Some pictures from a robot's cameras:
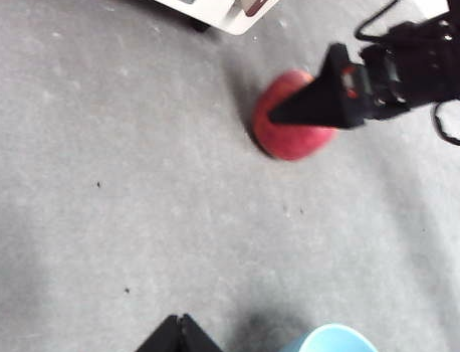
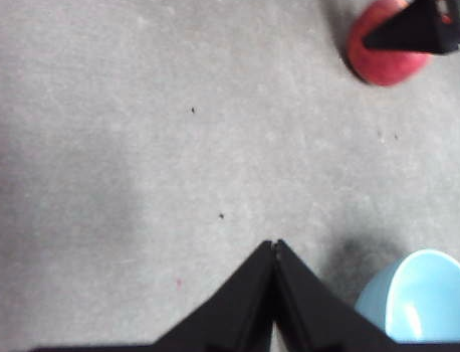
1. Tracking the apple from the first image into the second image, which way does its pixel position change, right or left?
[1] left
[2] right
2
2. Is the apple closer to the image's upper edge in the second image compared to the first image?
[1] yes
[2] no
1
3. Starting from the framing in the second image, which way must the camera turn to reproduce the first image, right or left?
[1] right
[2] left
1
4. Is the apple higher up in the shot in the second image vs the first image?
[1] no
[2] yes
2
